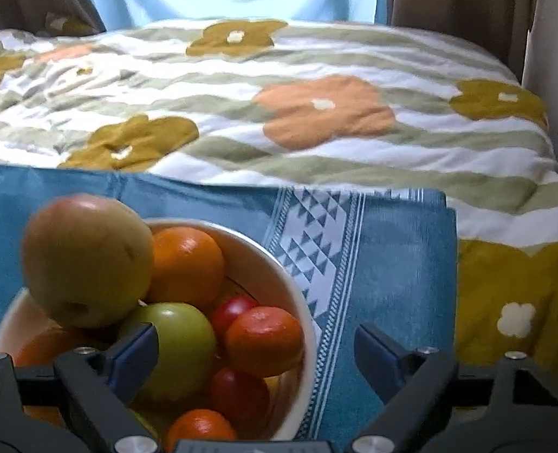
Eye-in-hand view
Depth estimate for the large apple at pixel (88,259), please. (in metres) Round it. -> 0.17 m
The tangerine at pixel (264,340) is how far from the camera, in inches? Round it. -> 7 in
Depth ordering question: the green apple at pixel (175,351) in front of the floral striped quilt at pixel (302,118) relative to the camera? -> yep
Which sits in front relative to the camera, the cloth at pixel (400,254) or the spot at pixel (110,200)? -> the spot at pixel (110,200)
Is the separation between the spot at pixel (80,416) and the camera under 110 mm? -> yep
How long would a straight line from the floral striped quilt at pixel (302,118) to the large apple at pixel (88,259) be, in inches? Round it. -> 25 in
